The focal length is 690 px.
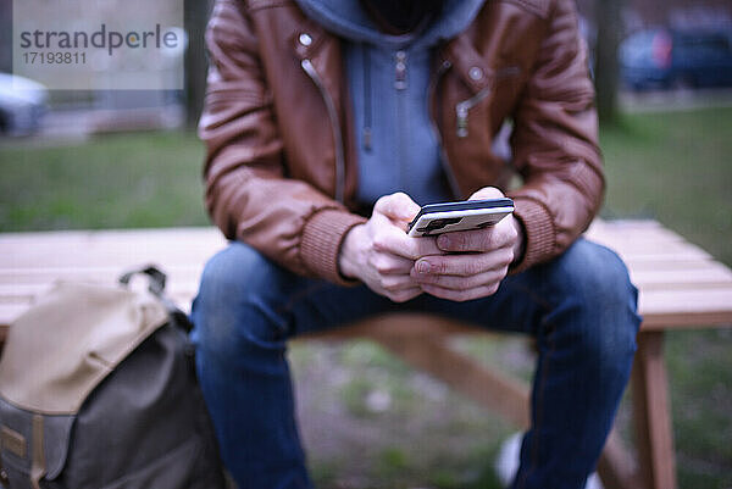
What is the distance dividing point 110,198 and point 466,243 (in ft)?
14.9

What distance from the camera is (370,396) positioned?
2730mm

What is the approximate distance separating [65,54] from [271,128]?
0.95 meters

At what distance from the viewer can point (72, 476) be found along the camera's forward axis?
54.2 inches

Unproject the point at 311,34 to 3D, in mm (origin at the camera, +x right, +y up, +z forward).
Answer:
(-124, 478, 1573)

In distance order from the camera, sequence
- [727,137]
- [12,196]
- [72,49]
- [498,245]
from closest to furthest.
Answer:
[498,245]
[72,49]
[12,196]
[727,137]

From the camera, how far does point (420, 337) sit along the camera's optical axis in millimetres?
1928

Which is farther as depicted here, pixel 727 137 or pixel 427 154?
pixel 727 137

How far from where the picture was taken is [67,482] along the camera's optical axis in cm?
139

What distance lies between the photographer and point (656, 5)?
2250cm

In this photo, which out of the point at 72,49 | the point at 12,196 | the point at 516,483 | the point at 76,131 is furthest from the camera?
the point at 76,131

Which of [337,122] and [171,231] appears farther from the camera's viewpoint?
[171,231]

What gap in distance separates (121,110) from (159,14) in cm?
1142

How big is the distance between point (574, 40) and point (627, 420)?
4.92 ft

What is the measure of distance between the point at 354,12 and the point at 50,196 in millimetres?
4284

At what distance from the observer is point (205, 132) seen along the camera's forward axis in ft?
5.34

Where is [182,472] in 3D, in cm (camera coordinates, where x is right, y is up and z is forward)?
(-39, -49, 148)

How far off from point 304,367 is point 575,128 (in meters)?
1.75

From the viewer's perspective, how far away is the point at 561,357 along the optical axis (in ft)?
4.62

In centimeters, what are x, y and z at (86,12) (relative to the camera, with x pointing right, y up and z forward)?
(-234, 194, 577)

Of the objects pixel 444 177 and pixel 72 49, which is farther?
pixel 72 49

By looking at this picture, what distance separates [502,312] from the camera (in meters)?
1.54

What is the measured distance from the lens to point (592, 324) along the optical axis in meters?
1.37
